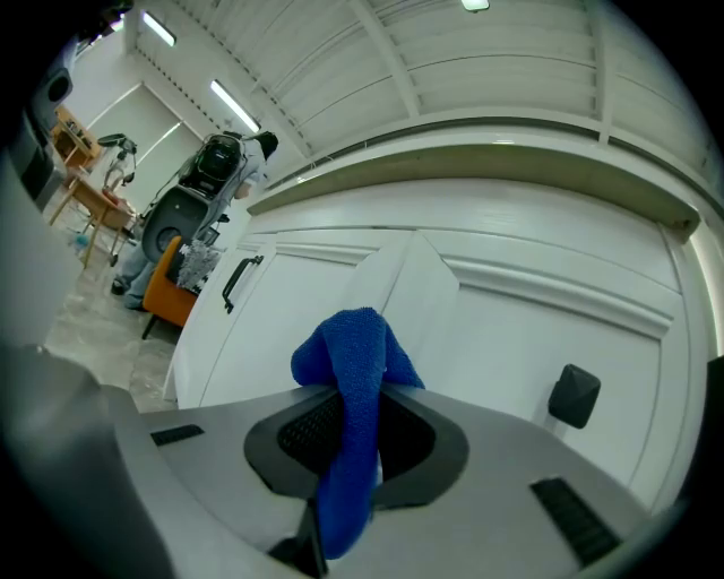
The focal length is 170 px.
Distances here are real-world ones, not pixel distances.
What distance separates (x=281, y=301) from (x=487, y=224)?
9.64 inches

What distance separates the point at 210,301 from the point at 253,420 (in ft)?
1.585

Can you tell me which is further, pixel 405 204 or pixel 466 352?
pixel 405 204

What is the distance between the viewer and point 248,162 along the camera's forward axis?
2.741 ft

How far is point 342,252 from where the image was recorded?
0.635 ft

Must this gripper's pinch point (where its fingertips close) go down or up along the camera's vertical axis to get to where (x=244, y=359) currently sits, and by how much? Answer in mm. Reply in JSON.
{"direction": "down", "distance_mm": 36}

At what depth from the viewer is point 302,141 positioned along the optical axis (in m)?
2.235

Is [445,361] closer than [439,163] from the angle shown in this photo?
Yes

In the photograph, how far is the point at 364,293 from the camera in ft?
0.502

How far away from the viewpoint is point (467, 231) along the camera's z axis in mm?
132

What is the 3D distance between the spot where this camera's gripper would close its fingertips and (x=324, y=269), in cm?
13.0

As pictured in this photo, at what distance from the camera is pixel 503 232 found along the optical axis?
0.115 meters

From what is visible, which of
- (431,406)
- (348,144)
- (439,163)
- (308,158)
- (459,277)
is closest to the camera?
(431,406)

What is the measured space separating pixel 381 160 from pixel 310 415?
274 mm

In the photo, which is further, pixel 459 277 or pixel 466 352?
pixel 459 277

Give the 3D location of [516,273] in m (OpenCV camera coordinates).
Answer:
(0.110, -0.015, 0.097)

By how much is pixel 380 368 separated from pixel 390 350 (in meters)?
0.014

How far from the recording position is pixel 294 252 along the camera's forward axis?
0.251 m

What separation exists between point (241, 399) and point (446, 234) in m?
0.296

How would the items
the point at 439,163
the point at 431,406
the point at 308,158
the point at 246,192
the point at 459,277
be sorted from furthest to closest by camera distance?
1. the point at 308,158
2. the point at 246,192
3. the point at 439,163
4. the point at 459,277
5. the point at 431,406

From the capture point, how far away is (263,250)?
0.321 metres

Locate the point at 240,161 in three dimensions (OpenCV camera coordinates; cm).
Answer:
(-72.3, -79.1, 73.0)

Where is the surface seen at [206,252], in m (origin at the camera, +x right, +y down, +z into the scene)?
(-0.798, -0.212, 0.682)

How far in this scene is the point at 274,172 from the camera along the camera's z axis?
326.3 centimetres

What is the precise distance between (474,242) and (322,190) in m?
0.289

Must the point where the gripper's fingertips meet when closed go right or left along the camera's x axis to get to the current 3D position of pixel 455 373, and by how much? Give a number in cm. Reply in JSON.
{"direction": "right", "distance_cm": 6.6}

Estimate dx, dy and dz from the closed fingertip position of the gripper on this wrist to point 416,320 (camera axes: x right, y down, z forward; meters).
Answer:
(0.047, -0.034, 0.014)
